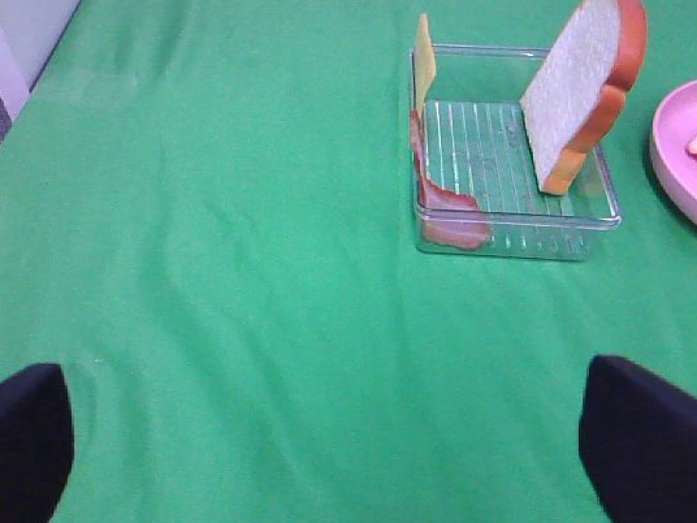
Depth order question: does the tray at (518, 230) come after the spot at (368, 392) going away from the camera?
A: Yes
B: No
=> A
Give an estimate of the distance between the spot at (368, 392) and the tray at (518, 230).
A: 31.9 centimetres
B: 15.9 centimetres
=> B
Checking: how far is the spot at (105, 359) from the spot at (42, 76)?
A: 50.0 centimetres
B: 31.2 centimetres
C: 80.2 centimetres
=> B
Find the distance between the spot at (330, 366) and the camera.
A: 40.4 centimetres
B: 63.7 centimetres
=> A
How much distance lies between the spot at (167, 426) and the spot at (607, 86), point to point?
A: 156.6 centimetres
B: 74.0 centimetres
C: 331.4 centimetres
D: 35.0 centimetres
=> D
